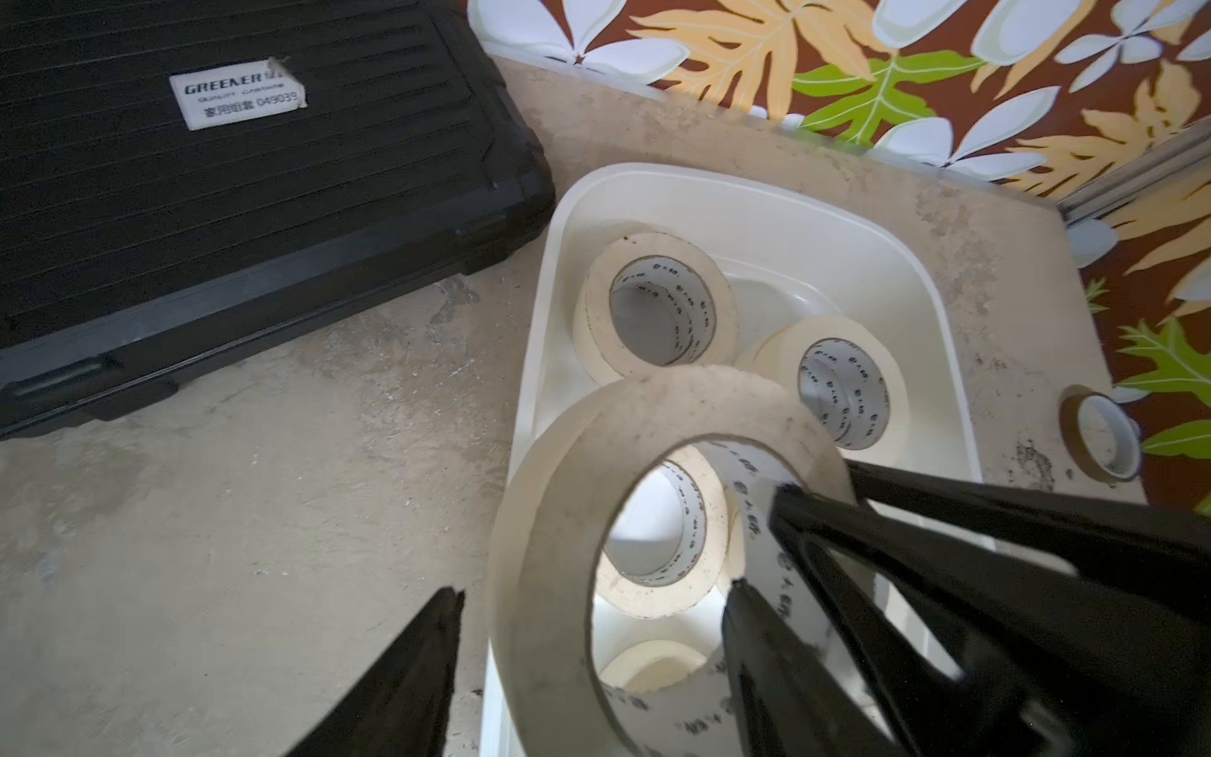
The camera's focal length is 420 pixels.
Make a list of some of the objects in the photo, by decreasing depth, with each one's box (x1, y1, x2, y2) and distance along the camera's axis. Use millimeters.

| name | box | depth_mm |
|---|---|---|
| white plastic tray | [481, 163, 981, 757] | 388 |
| black plastic case | [0, 0, 554, 437] | 231 |

